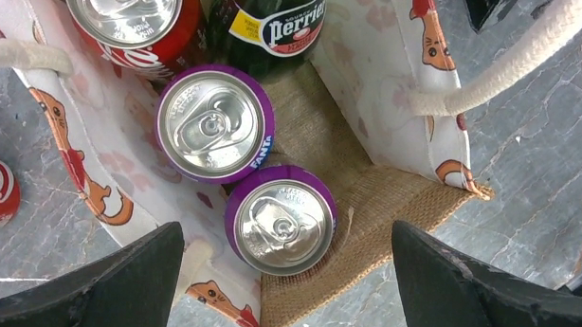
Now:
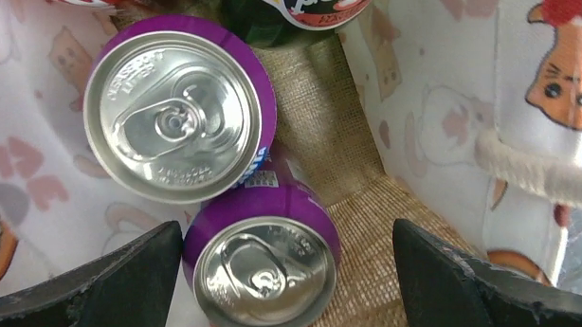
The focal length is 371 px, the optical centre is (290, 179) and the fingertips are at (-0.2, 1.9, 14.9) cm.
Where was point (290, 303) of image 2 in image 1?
[306, 246]
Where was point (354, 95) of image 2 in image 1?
[336, 110]
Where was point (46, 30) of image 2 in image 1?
[120, 94]
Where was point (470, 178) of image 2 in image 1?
[415, 128]
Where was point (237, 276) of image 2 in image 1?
[263, 227]
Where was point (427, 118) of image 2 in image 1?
[383, 102]
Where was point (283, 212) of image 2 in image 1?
[287, 177]
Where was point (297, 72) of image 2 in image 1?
[290, 101]
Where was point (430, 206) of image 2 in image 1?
[401, 165]
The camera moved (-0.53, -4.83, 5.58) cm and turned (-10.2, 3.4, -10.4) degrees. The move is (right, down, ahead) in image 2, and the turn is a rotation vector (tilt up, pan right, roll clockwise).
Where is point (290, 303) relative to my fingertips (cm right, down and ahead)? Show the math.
Match in image 1: (306, 246)
Lens distortion: small
With the camera's turn undone = (306, 246) rotated by (10.2, -3.4, 10.4) degrees = (278, 179)
Disparity in y = 179 − 303 = -124 px
Pixels from centre = 179 − 179 = 0 px
Depth = (focal length × move down − pixels from centre × move ahead) / disparity = (371 × (-4.83) − 0 × 5.58) / (-124) = (-1791.93 − 0) / (-124) = -1791.93 / (-124) = 14.5 cm
Right of the camera = (x − centre x) × depth / focal length = (290 − 290) × 14.5 / 371 = 0.0 cm
Down from the camera = (y − centre y) × depth / focal length = (303 − 179) × 14.5 / 371 = 4.8 cm
From the fingertips = (right, down, depth) − fingertips = (0.0, 4.8, 14.5) − (-0.2, 1.9, 14.9) = (0.2, 2.9, -0.4) cm
Between the fingers? maybe
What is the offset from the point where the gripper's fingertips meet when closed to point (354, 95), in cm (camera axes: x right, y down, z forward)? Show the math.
Match in image 1: (336, 110)
Lens distortion: small
With the camera's turn undone = (336, 110) rotated by (10.2, -3.4, 10.4) degrees = (334, 48)
Disparity in y = 48 − 95 = -47 px
Pixels from centre = 48 − 179 = -131 px
Depth = (focal length × move down − pixels from centre × move ahead) / disparity = (371 × (-4.83) − (-131) × 5.58) / (-47) = (-1791.93 − (-730.98)) / (-47) = -1060.95 / (-47) = 22.6 cm
Right of the camera = (x − centre x) × depth / focal length = (354 − 290) × 22.6 / 371 = 3.9 cm
Down from the camera = (y − centre y) × depth / focal length = (95 − 179) × 22.6 / 371 = -5.1 cm
From the fingertips = (right, down, depth) − fingertips = (3.9, -5.1, 22.6) − (-0.2, 1.9, 14.9) = (4.1, -7.0, 7.7) cm
Between the fingers? no
